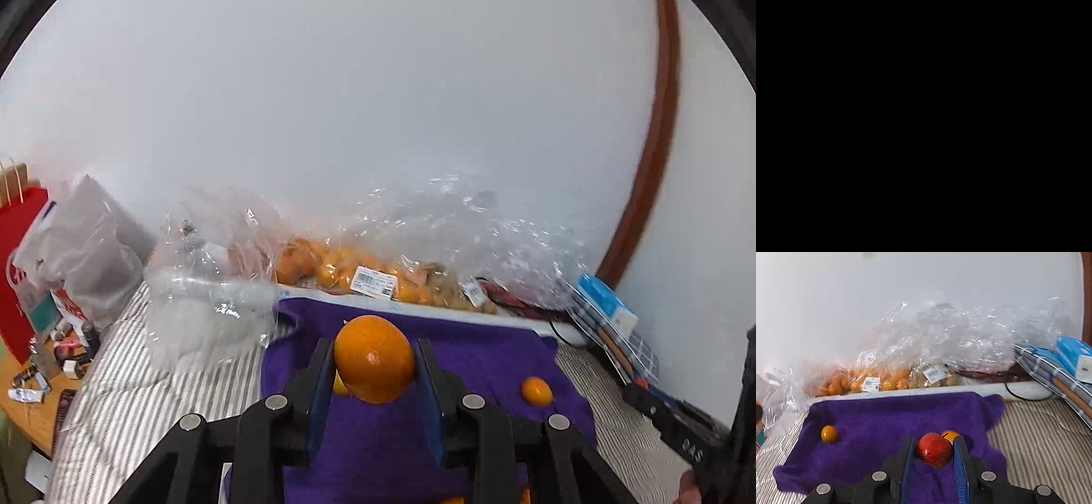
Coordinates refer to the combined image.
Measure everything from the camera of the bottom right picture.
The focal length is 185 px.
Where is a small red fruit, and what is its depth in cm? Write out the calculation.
Location: (934, 450)
Edge pixels: (925, 463), (943, 437)
Size in pixels = sqrt((943 - 925)^2 + (463 - 437)^2) = 32 px
Actual size: about 2.0 cm
Depth = focal length * actual size / size in pixels = 185 * 2.0 / 32 = 11.6 cm
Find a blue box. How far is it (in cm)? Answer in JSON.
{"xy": [1080, 363], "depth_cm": 26.9}
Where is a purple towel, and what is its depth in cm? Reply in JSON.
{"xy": [882, 424], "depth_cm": 33.2}
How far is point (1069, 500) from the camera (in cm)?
16.0
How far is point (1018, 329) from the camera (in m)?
0.374
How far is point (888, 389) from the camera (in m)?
0.398
